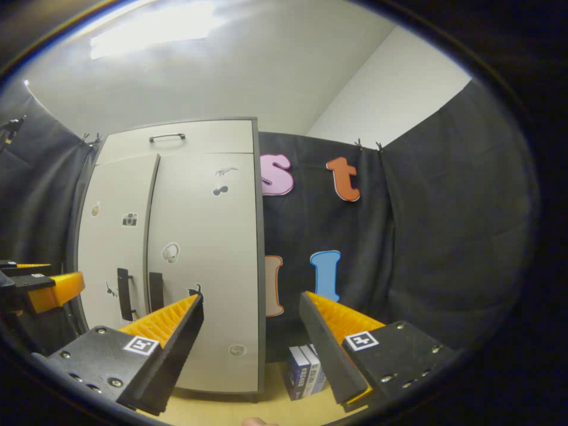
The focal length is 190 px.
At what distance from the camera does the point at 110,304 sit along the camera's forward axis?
24.6 centimetres

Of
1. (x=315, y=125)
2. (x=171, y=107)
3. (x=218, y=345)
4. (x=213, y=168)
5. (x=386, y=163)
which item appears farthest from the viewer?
(x=315, y=125)

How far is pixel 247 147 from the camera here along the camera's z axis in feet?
1.552

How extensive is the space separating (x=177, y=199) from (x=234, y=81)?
1.309 metres

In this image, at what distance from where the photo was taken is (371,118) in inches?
39.95

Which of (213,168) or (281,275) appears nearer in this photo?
(213,168)

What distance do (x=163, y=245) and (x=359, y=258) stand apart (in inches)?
29.32

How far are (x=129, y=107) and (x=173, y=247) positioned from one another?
161.7 cm

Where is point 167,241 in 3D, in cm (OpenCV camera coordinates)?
(-24.2, 6.8, 33.9)

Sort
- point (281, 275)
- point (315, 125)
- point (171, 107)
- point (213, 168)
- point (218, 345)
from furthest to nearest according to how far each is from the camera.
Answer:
point (315, 125) → point (171, 107) → point (281, 275) → point (213, 168) → point (218, 345)

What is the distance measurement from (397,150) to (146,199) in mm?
1075

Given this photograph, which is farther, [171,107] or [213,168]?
[171,107]

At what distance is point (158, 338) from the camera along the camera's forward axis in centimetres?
6.3

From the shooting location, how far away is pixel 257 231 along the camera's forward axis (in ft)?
1.317

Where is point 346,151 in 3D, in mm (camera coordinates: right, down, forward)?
(346, -370, 934)

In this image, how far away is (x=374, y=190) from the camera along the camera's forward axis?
85.8cm

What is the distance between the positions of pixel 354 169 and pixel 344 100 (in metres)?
0.883

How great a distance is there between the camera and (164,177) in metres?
0.381

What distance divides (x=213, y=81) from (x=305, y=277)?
1564 millimetres

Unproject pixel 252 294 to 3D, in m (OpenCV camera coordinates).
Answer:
(-0.060, 0.195, 0.359)

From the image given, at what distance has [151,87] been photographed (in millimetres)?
879

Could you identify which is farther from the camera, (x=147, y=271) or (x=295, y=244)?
(x=295, y=244)

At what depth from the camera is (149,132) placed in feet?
1.393
